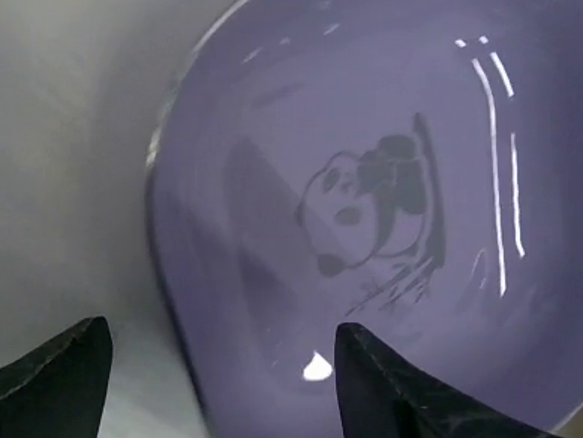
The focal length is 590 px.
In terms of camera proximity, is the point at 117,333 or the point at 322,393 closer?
the point at 117,333

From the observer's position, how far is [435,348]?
7.96 inches

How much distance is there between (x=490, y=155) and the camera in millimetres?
199

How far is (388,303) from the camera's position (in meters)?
0.19

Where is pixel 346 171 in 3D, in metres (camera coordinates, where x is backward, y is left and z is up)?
(-0.174, -0.016, 0.013)

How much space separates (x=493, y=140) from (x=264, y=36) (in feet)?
0.28

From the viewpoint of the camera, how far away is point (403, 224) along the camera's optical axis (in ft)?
0.61

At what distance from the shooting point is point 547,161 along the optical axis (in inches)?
7.76

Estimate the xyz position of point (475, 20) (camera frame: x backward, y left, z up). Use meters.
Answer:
(-0.186, -0.055, 0.059)

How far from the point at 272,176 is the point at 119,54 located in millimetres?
50

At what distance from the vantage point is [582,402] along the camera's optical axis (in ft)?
0.61

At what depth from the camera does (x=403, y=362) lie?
112mm

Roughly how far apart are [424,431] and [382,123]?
113mm

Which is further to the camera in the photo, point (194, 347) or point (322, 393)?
point (322, 393)

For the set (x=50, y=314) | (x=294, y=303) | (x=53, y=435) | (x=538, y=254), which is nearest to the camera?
(x=53, y=435)

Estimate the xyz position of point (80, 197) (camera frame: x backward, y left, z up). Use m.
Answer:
(-0.140, 0.051, 0.005)

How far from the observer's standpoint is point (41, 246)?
138mm

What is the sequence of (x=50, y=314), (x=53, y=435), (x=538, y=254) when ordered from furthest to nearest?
(x=538, y=254) → (x=50, y=314) → (x=53, y=435)

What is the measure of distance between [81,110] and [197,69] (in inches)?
1.20

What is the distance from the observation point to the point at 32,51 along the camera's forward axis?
5.13 inches

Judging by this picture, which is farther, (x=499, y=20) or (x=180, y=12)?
(x=499, y=20)

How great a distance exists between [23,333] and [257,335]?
0.211 feet
